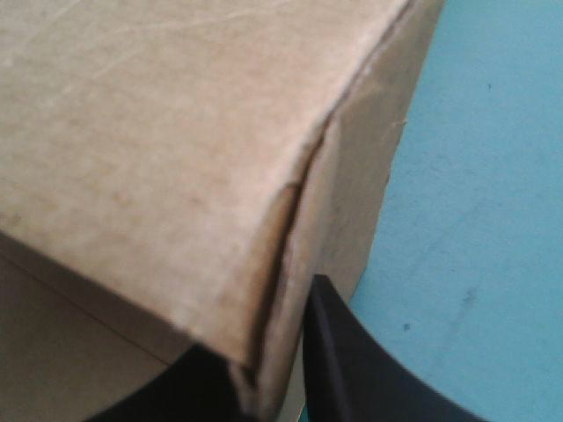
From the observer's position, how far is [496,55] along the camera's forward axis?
1.015 feet

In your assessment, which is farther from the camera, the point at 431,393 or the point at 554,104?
the point at 554,104

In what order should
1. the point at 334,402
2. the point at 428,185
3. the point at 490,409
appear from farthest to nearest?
1. the point at 428,185
2. the point at 490,409
3. the point at 334,402

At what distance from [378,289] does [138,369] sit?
0.14 meters

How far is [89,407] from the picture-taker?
0.23 meters

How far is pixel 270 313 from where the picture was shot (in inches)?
3.19

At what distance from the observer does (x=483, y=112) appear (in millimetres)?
289

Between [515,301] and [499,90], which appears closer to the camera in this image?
[515,301]

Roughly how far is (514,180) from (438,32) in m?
0.13

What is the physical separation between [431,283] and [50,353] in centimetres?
21.3

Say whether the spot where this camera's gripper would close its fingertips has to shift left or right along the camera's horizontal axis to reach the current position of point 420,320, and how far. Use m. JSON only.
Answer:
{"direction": "right", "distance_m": 0.073}

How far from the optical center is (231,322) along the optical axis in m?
0.07

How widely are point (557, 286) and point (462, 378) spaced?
0.242 ft

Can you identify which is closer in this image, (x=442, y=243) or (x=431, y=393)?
(x=431, y=393)

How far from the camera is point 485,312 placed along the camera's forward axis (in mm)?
233

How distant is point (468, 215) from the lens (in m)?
0.26

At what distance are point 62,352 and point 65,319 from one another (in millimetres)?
17

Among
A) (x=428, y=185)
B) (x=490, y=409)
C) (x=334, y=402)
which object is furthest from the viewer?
(x=428, y=185)

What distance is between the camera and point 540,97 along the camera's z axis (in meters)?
0.29

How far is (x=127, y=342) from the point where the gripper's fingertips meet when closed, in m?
0.15

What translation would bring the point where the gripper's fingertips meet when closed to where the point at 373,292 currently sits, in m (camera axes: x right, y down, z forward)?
(0.050, 0.025, 0.121)

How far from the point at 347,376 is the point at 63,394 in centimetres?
21.8

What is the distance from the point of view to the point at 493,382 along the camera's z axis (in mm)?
218

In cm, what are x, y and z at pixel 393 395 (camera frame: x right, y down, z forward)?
(1.7, 3.1, 6.6)

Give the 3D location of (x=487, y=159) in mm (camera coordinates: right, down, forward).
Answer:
(129, -19, 273)

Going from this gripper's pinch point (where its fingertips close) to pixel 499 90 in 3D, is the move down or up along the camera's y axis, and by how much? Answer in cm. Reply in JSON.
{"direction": "up", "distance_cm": 10.0}

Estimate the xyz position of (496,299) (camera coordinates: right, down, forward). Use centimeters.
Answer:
(11.6, 5.9, 23.6)
